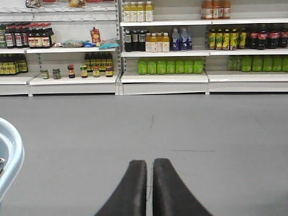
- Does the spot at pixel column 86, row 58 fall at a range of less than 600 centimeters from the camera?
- yes
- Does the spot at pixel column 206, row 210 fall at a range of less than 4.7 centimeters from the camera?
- no
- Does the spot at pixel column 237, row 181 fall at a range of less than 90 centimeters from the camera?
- no
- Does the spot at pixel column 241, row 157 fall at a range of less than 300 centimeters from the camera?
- yes
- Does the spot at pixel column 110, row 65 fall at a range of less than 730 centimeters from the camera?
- yes
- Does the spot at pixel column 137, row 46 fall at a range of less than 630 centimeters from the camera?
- yes
